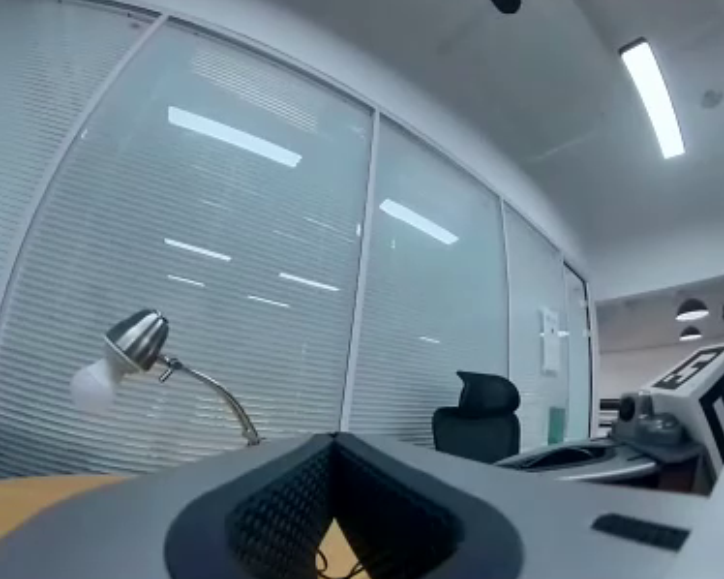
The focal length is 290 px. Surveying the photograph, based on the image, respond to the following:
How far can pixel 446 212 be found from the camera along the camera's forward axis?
1.507m

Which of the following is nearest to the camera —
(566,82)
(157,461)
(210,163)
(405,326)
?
(157,461)

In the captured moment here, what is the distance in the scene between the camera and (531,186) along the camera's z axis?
2450mm

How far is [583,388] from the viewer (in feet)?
7.951

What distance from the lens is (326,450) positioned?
96 millimetres

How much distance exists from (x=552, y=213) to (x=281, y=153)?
2.761 m

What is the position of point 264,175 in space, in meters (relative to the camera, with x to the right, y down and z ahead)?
(-0.338, -0.406, 0.951)

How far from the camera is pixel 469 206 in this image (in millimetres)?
1664

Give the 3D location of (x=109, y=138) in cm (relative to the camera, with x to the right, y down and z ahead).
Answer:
(-77.1, -48.1, 65.3)

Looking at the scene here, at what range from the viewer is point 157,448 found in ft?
1.985

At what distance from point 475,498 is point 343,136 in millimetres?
1371

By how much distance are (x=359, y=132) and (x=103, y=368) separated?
1.357 m

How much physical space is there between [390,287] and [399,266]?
115 millimetres

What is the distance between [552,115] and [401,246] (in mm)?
2258

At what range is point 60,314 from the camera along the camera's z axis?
523 mm

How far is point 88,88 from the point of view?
0.615m

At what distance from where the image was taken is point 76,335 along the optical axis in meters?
0.539

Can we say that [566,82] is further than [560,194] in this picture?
No

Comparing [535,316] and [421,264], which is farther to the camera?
[535,316]

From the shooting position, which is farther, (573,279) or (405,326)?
(573,279)

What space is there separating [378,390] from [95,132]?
130.0cm

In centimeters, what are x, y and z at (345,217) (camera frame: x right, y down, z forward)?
(-6.2, -28.0, 111.8)

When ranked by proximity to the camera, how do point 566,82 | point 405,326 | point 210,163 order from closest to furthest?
1. point 210,163
2. point 405,326
3. point 566,82
